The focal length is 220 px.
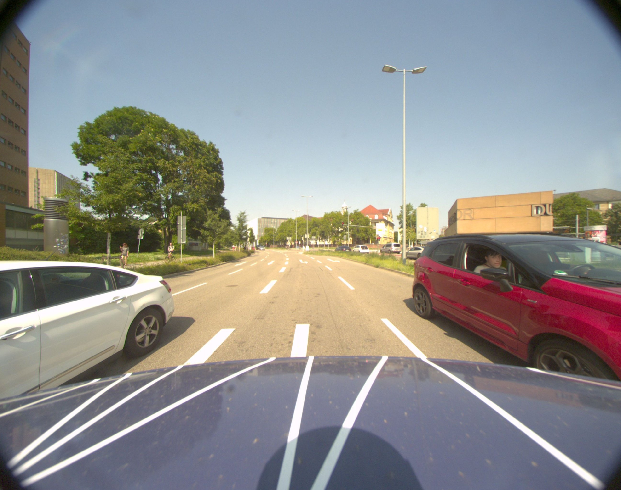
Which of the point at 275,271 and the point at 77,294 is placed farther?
the point at 275,271

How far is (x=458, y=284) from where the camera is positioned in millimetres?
3195

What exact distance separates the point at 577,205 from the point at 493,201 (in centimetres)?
8813

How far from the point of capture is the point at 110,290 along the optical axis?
2874 mm

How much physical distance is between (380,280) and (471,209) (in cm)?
2670

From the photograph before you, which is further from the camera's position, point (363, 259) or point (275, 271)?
point (363, 259)

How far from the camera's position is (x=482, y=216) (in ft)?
92.0

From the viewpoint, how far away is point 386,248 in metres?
37.1

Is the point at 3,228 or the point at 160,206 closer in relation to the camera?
the point at 3,228

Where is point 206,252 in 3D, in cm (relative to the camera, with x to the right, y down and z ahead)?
(-1918, 90, 3984)

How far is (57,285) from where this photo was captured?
2367mm

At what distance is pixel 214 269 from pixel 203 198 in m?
14.6

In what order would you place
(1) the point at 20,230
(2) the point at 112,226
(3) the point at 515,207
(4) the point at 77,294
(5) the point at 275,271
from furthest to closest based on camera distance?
(3) the point at 515,207
(1) the point at 20,230
(5) the point at 275,271
(2) the point at 112,226
(4) the point at 77,294

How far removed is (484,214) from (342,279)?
27855 mm

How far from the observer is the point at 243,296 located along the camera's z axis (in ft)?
24.4

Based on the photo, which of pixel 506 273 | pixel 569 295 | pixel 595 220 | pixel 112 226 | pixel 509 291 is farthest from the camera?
pixel 595 220

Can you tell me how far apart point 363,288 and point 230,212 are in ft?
103

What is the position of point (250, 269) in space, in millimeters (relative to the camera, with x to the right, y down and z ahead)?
(-4548, 1626, 16177)

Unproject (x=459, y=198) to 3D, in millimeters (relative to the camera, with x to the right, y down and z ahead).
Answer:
(19793, -6531, 29190)

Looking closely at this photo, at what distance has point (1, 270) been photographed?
9864 millimetres

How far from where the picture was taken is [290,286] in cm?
905

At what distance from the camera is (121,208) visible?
29.6ft

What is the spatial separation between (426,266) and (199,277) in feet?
39.3
